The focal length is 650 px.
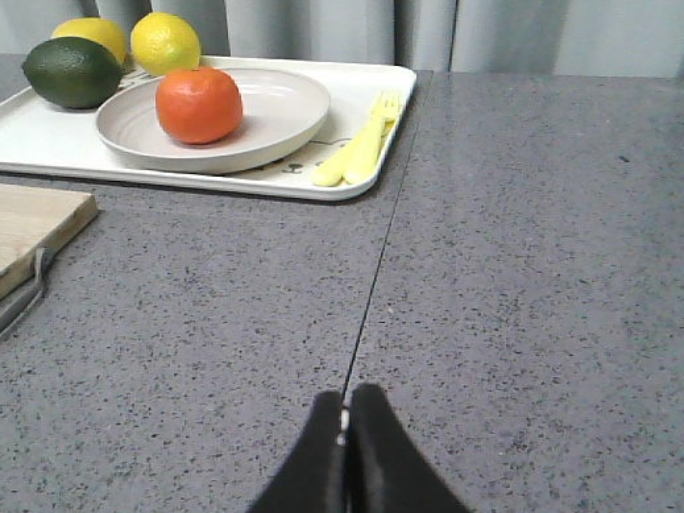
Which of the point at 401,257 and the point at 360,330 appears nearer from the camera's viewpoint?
the point at 360,330

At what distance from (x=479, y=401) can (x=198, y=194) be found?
280mm

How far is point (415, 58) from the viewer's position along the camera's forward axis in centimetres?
72.0

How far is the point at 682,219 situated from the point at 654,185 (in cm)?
5.0

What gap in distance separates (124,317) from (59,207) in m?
0.122

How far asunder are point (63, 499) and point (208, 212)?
23.8cm

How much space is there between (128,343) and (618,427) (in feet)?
0.832

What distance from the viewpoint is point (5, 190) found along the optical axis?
0.475 meters

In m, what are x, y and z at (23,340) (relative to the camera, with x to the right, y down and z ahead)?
(-0.177, 0.047, 0.363)

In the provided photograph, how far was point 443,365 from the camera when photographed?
336 mm

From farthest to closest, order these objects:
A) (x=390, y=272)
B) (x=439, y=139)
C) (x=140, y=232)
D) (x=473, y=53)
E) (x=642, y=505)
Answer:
(x=473, y=53), (x=439, y=139), (x=140, y=232), (x=390, y=272), (x=642, y=505)

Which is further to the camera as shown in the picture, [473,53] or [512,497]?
[473,53]

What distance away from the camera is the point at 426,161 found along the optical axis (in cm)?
53.1

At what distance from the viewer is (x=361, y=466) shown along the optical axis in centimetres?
8.7

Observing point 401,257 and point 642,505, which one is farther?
point 401,257

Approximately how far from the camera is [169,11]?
2.472 ft

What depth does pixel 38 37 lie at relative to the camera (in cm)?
78.0

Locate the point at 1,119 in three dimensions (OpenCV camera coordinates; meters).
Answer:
(-0.320, -0.129, 0.619)

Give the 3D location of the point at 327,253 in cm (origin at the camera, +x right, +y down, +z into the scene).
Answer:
(-1.0, -0.2, 42.5)

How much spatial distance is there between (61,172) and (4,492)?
0.295 meters

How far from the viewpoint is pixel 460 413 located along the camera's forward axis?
310 mm

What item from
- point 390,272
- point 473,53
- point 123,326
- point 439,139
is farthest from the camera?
point 473,53

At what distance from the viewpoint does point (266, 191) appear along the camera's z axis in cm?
48.1
